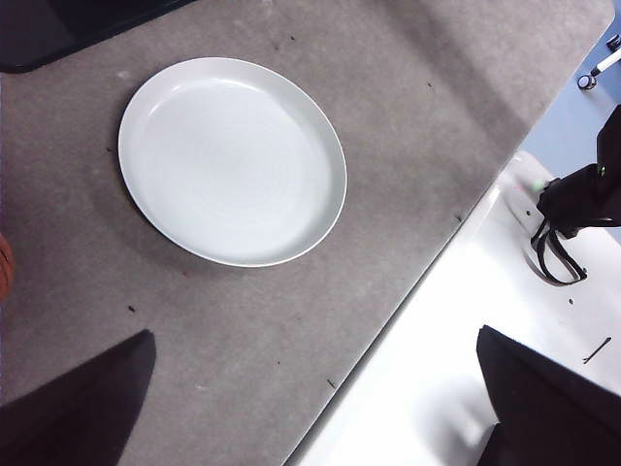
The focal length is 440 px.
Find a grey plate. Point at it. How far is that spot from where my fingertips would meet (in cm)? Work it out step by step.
Where the fingertips would meet: at (321, 339), depth ≈ 12.3 cm
Grey plate: at (233, 160), depth ≈ 37.3 cm
Forward = object depth - fingertip depth = 37.3 - 12.3 = 25.0 cm
Right of the fingertips ≈ -7.2 cm
Down from the fingertips ≈ -9.1 cm
Distance = sqrt(forward^2 + right^2 + down^2) = sqrt(25.0^2 + (-7.2)^2 + (-9.1)^2) = 27.6 cm
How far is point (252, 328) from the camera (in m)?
0.337
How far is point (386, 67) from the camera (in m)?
0.491
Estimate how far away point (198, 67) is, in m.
0.374
